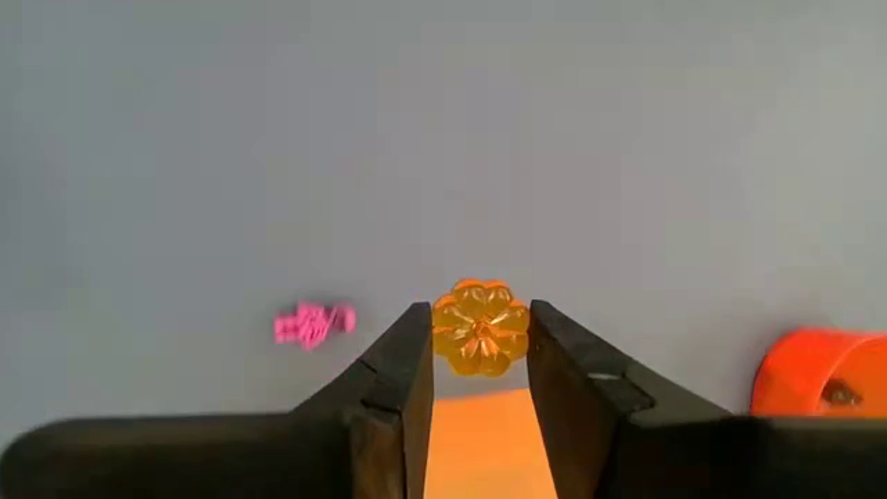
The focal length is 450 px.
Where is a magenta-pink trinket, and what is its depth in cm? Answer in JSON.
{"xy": [312, 323], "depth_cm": 19.9}
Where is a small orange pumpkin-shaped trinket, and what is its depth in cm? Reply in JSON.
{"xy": [480, 329], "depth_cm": 10.1}
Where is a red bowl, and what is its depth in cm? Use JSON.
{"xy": [821, 373], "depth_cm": 29.0}
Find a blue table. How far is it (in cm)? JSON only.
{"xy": [444, 139], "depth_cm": 21.9}
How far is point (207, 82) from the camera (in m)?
0.181
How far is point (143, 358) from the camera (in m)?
0.187
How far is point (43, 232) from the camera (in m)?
0.169
